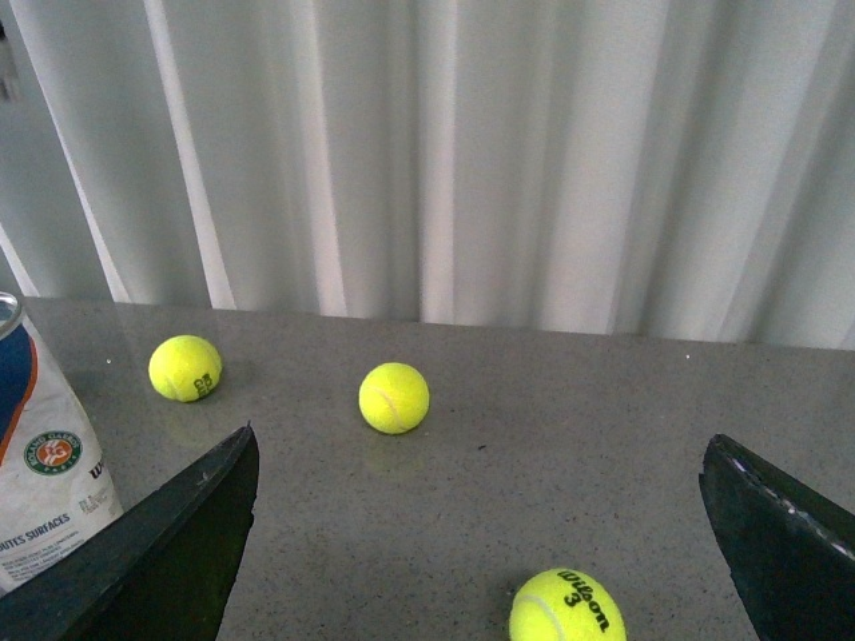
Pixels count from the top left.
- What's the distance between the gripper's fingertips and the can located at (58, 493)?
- Close to 30.6 cm.
